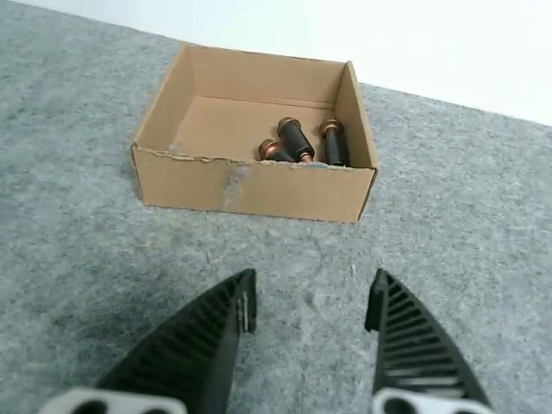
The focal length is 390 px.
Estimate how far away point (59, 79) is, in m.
0.366
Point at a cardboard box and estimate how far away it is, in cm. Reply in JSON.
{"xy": [222, 99], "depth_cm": 36.6}
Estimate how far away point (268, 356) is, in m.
0.200
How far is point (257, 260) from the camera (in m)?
0.242
